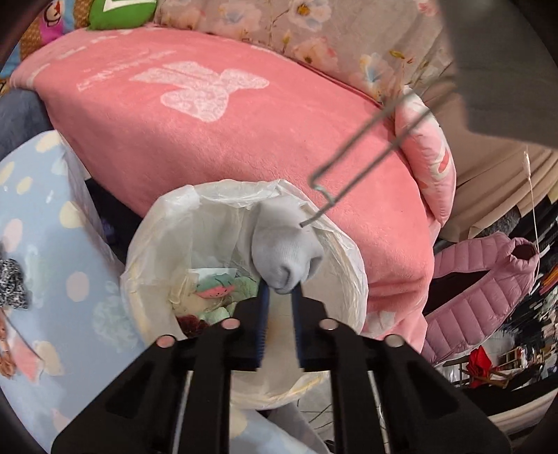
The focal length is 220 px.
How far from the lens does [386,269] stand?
319 millimetres

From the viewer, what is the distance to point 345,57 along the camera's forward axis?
579mm

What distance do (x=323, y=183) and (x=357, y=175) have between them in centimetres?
8.9

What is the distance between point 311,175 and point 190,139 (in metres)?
0.171

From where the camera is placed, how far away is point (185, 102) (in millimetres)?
261

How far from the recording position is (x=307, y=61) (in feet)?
2.128

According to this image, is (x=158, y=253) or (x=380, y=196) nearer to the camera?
(x=158, y=253)

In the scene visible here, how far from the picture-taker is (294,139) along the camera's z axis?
323 mm

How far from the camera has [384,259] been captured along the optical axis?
30.6 centimetres

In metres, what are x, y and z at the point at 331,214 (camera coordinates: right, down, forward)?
(0.069, -0.016, 0.277)

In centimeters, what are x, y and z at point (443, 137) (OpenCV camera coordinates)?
(51.2, -27.9, 48.0)

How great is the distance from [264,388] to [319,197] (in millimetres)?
230

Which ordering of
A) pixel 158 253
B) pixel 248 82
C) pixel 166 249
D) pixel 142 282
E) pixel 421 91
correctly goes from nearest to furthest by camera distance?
pixel 142 282 → pixel 158 253 → pixel 166 249 → pixel 248 82 → pixel 421 91

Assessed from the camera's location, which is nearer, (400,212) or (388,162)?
(400,212)

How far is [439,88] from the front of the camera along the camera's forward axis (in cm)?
50.6

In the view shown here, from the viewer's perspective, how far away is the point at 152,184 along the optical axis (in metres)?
0.298

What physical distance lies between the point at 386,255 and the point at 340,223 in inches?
3.99

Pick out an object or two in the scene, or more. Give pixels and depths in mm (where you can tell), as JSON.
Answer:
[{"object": "pale grey-blue sock", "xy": [283, 244]}, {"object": "pink puffer jacket", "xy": [481, 293]}, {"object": "pink blanket", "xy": [209, 140], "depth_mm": 248}, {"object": "blue dotted cloth", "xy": [52, 227]}, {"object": "round white bin", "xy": [349, 265], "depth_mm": 253}, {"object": "wire hanger", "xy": [372, 166]}]
